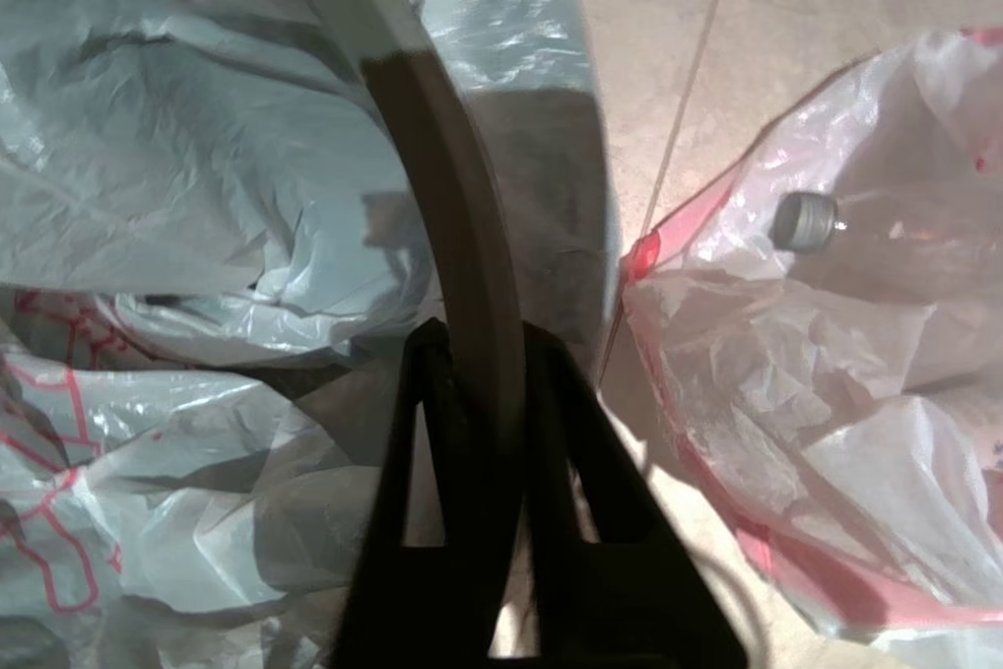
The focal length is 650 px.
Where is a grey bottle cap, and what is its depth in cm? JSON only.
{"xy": [802, 231], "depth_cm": 30.3}
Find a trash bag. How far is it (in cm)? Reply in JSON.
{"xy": [852, 435], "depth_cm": 15.3}
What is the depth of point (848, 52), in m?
0.33
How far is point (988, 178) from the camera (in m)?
0.24
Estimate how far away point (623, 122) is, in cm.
34.1
